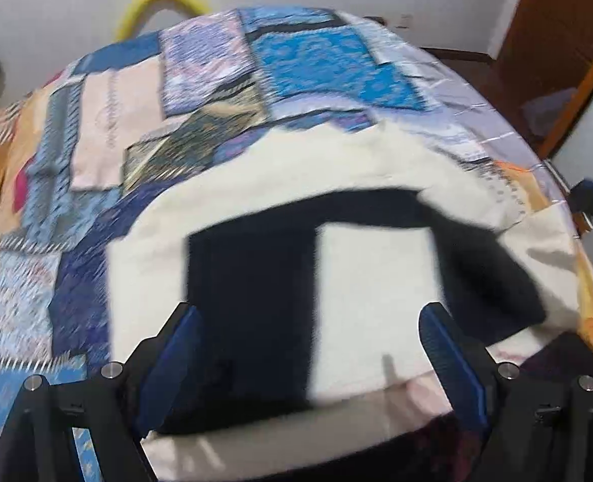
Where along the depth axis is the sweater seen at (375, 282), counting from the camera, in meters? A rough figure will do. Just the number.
0.22

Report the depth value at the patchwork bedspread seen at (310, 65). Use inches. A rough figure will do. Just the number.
19

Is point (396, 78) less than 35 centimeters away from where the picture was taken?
No

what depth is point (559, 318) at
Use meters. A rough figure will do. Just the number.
0.18

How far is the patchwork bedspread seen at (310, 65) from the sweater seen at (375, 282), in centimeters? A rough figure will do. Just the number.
43

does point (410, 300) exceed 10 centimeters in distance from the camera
Yes

